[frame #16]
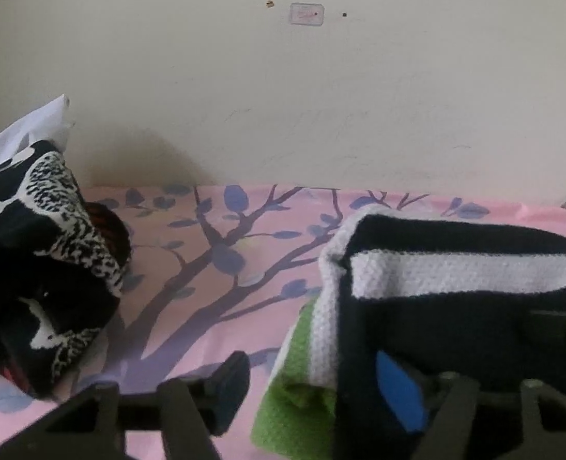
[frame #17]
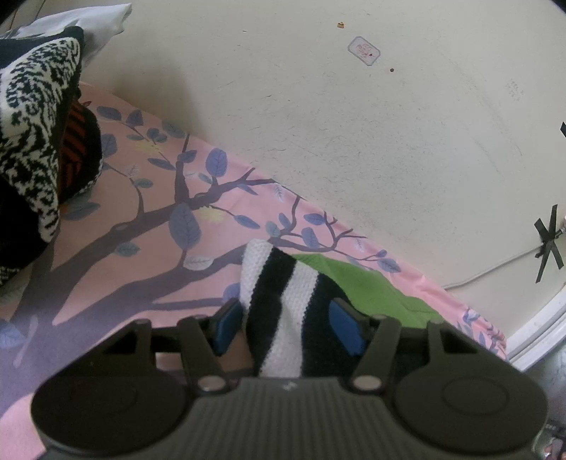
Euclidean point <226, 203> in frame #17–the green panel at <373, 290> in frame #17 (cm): 18.0
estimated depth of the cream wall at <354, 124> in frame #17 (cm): 28.2
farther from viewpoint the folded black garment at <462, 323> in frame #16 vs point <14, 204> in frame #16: point <14, 204> in frame #16
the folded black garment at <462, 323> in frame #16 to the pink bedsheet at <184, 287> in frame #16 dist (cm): 20.4
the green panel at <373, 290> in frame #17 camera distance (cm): 27.3
